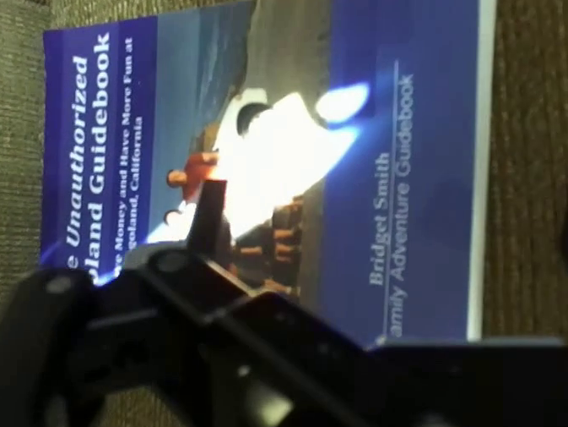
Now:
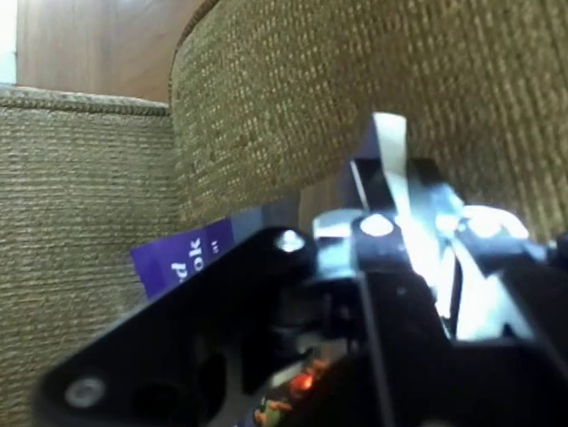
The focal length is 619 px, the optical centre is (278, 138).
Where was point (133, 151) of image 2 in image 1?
[8, 28]
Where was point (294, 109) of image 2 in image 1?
out of view
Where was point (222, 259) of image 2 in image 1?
on the gripper
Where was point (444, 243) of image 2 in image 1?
moved
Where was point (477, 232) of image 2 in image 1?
moved
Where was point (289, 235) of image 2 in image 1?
moved
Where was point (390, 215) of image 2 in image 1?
moved
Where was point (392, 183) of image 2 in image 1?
moved
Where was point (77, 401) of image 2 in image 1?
on the gripper
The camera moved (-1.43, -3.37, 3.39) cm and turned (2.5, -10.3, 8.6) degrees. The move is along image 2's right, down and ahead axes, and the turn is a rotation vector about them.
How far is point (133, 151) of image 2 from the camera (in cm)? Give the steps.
Same point in image 1: (8, 28)
Lens distortion: small
With the camera's turn undone = (8, 28) rotated by (-2.5, 10.3, -8.6) degrees = (122, 92)
Shift in y = 92 - 151 = -59 px
Pixels from centre = 92 - 138 = -46 px
Depth = (focal length * move down - pixels from centre * move ahead) / shift = (619 * (-3.37) - (-46) * 3.39) / (-59) = (-2086.03 - (-155.94)) / (-59) = -1930.09 / (-59) = 32.7 cm
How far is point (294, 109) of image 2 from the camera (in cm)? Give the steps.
Same point in image 1: out of view, so can't triangulate
Depth by eye ≈ 24.0 cm
